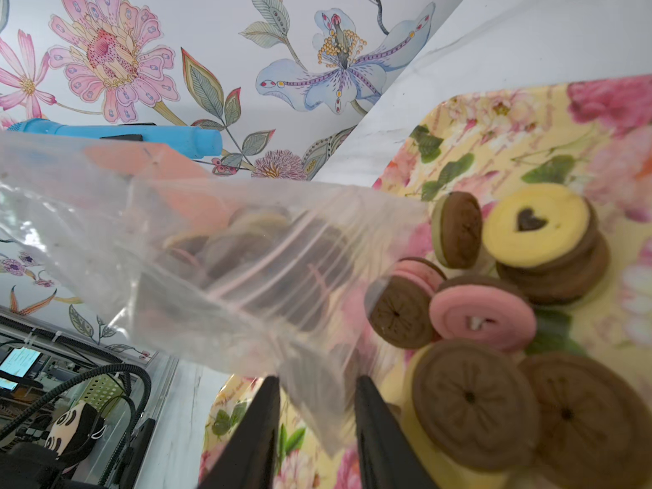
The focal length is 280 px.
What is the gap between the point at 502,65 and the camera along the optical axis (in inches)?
7.13

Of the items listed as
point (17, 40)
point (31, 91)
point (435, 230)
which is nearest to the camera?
point (435, 230)

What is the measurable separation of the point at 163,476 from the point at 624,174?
39.8 centimetres

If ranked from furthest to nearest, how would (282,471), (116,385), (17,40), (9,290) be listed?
(116,385) > (9,290) > (17,40) > (282,471)

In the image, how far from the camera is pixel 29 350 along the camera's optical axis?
553 mm

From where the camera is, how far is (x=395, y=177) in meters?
0.201

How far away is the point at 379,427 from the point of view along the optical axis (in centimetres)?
7.3

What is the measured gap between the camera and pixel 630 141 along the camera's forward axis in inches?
3.95

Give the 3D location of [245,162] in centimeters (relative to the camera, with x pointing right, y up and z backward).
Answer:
(-12.5, 12.0, -43.1)

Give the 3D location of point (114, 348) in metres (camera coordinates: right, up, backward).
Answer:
(-0.467, -0.214, -0.615)

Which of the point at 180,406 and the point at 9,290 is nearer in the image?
the point at 180,406

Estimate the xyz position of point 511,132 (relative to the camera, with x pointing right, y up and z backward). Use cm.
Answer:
(9.4, 5.3, -14.5)

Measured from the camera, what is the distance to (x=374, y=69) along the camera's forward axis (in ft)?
1.230

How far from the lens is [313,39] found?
13.87 inches

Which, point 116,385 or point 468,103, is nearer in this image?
point 468,103

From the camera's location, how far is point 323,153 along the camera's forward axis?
430 mm

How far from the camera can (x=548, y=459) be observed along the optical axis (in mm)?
73

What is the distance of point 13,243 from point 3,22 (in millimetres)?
327

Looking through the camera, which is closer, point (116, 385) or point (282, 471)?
point (282, 471)

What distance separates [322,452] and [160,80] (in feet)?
1.421

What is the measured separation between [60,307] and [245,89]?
21.73 inches

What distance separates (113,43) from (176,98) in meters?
0.087

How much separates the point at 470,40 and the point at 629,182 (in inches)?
7.53
